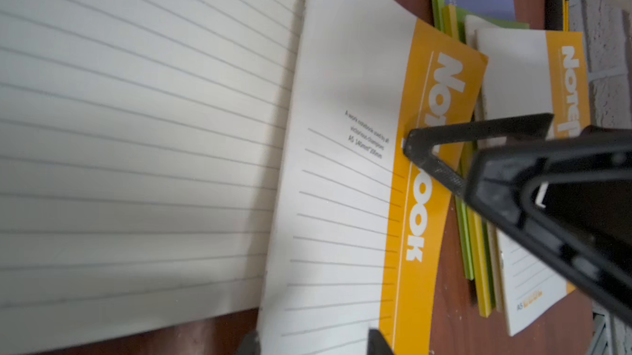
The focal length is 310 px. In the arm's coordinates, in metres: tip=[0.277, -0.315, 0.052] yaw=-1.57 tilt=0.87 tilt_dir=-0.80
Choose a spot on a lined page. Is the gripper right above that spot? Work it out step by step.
Lined page: at (87, 7)
Going straight down, the gripper lands at: (258, 308)
Offset right in the picture ≈ -0.059 m
Offset up in the picture ≈ 0.092 m
Picture right, in the arm's axes = (cos(yaw), sin(yaw)) = (cos(-1.57), sin(-1.57)) = (0.001, -1.000)
Picture up, in the arm's axes = (-sin(yaw), cos(yaw)) = (1.000, 0.001)
Move = offset right × picture right + offset up × picture up = -0.059 × (0.001, -1.000) + 0.092 × (1.000, 0.001) = (0.092, 0.059) m
New position = tip + move = (0.277, -0.315) + (0.092, 0.059) = (0.369, -0.256) m
Length of the move = √(0.092² + 0.059²) = 0.109 m
Lined up (within 0.02 m)? 0.109 ≥ 0.02, so no
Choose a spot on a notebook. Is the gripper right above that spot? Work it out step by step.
Notebook: at (389, 79)
Going straight down, the gripper lands at: (258, 308)
Offset right in the picture ≈ 0.077 m
Offset up in the picture ≈ 0.100 m
Picture right, in the arm's axes = (cos(yaw), sin(yaw)) = (cos(-1.57), sin(-1.57)) = (0.001, -1.000)
Picture up, in the arm's axes = (-sin(yaw), cos(yaw)) = (1.000, 0.001)
Move = offset right × picture right + offset up × picture up = 0.077 × (0.001, -1.000) + 0.100 × (1.000, 0.001) = (0.100, -0.077) m
New position = tip + move = (0.277, -0.315) + (0.100, -0.077) = (0.377, -0.392) m
Length of the move = √(0.100² + (-0.077)²) = 0.126 m
Lined up (within 0.02 m)? 0.126 ≥ 0.02, so no
